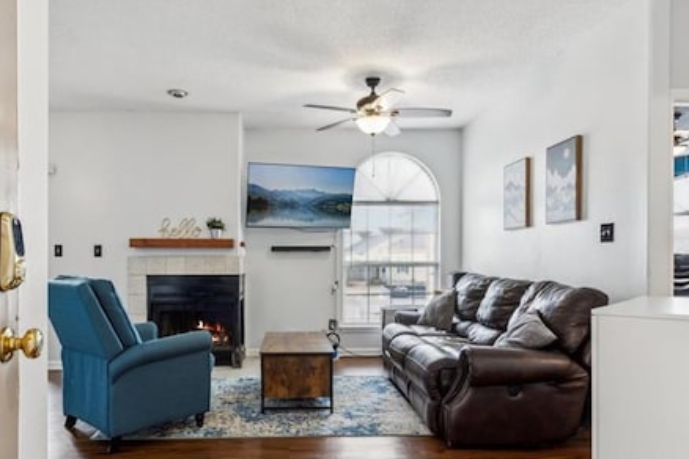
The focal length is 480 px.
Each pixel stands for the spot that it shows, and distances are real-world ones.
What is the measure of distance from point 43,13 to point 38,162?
35 centimetres

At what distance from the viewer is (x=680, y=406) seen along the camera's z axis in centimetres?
155

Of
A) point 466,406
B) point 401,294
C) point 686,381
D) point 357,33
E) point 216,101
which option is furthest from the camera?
point 401,294

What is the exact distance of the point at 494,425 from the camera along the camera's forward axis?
2.92 metres

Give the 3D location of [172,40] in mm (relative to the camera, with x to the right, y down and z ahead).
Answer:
(-1274, -1382, 3531)

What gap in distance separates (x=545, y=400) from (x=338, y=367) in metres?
2.54

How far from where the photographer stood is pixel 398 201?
6.17 meters

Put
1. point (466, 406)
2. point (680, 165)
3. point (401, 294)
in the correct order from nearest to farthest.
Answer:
point (466, 406) < point (401, 294) < point (680, 165)

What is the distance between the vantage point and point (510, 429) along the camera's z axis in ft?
9.62

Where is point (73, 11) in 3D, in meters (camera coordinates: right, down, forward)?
(-1.75, -1.40, 3.05)

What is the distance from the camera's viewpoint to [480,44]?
382cm

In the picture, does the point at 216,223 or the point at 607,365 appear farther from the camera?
the point at 216,223

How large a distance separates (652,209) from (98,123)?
16.7 ft

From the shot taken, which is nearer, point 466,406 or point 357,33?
point 466,406

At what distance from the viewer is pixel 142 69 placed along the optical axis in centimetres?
405

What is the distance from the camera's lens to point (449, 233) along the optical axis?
6.18 m

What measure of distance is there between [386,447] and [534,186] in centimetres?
267

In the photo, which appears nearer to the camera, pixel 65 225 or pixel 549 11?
pixel 549 11

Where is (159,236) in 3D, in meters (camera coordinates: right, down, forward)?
(-2.08, 0.08, 5.18)

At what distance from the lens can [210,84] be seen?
4.42 m

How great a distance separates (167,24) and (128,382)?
2.40 m

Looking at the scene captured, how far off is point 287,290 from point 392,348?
6.64 ft

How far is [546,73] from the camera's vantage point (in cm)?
425
